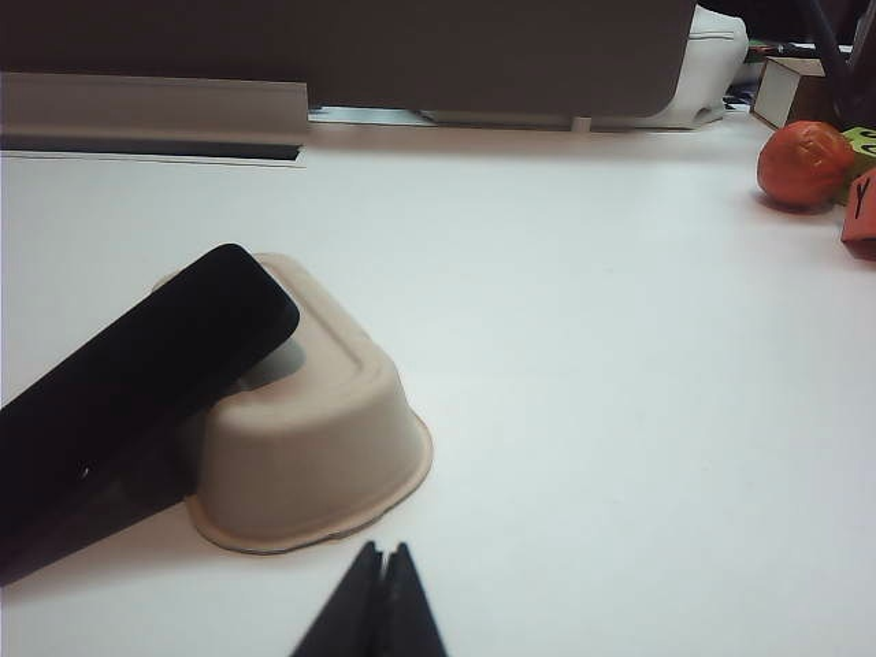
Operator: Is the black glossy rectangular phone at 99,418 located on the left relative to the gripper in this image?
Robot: Yes.
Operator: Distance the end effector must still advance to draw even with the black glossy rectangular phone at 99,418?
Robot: 4.7 in.
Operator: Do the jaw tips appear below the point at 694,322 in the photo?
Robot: Yes.
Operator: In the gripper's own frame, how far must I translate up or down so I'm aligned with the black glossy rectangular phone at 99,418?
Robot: Down by 2.9 in.
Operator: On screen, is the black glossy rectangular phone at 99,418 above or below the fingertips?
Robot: Above.
